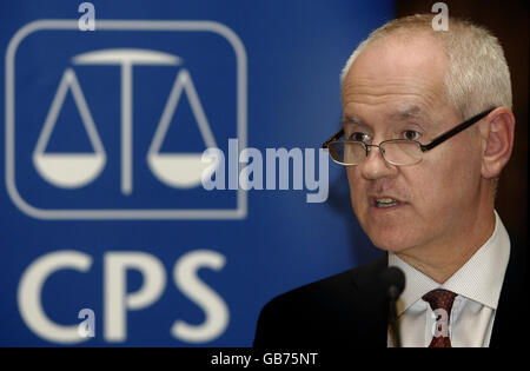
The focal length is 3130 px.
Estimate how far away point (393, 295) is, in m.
2.992
